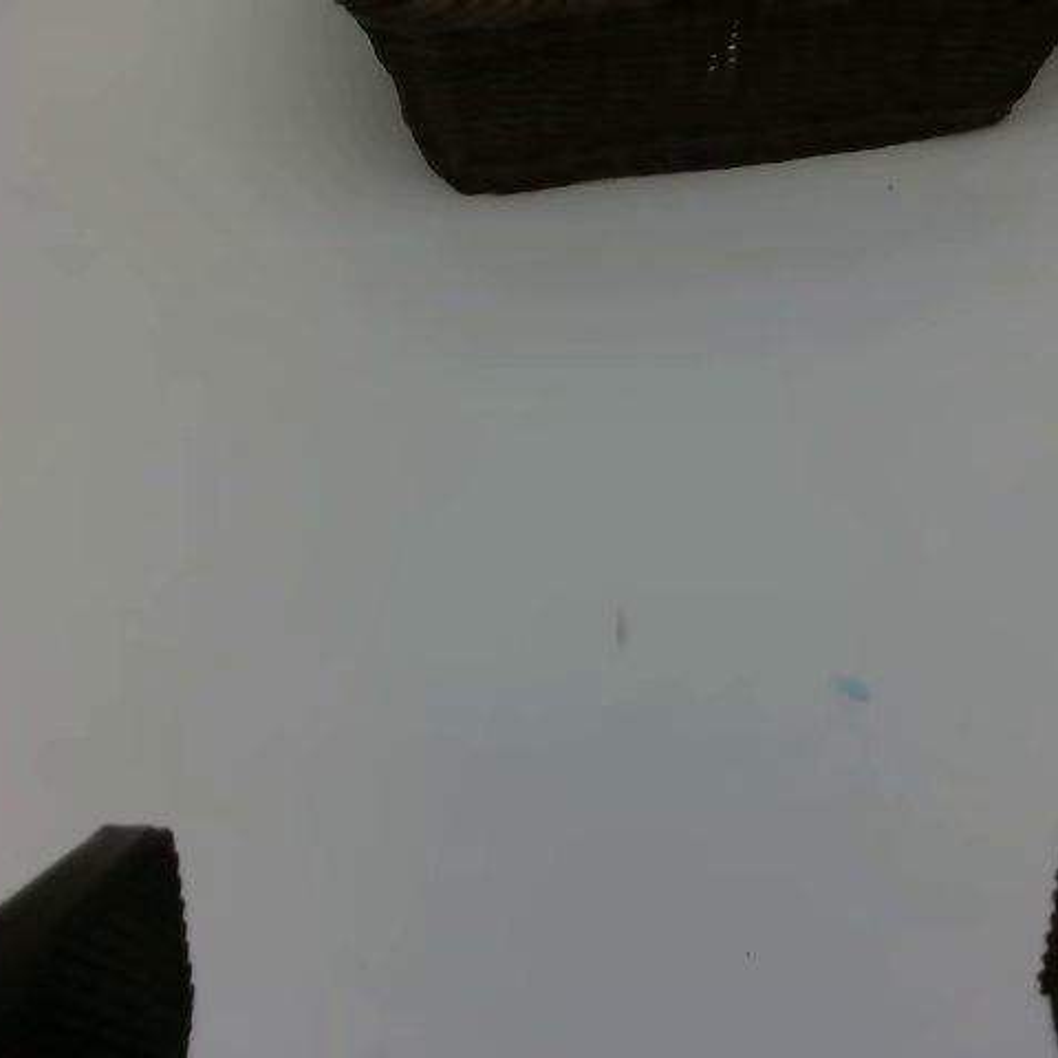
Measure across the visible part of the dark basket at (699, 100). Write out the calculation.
Real size ≈ 24.6 cm
Edges: (400, 98), (1019, 98)
Size in the image = 1019 − 400 = 619 px
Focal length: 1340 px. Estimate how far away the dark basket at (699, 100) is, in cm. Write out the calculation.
Depth = focal length × real size / size in the image = 1340 × 24.6 / 619 = 53.3 cm
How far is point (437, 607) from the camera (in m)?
0.420
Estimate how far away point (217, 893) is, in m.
0.365
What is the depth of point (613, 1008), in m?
0.348
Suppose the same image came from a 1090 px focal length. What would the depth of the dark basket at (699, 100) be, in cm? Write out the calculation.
Depth = focal length × real size / size in the image = 1090 × 24.6 / 619 = 43.3 cm
